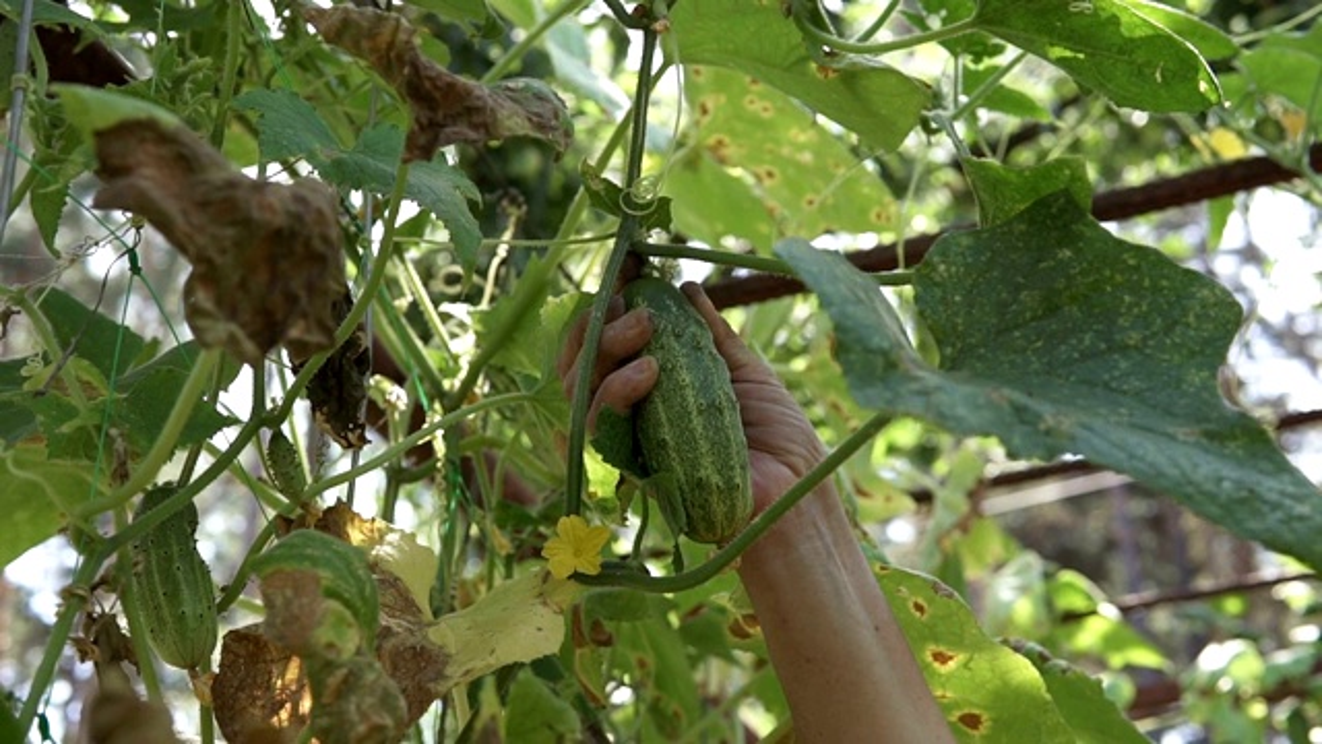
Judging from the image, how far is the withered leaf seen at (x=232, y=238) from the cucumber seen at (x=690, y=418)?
24.3 cm

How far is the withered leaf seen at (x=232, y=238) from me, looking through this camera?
81.2 cm

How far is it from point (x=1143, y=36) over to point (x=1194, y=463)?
27.2 cm

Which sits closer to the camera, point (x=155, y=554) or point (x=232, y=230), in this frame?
point (x=232, y=230)

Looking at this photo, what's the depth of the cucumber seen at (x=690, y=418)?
99.8 cm

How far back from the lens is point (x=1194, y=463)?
85.5 cm

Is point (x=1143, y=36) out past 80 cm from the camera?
yes

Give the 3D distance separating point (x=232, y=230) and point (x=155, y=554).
22.1 cm

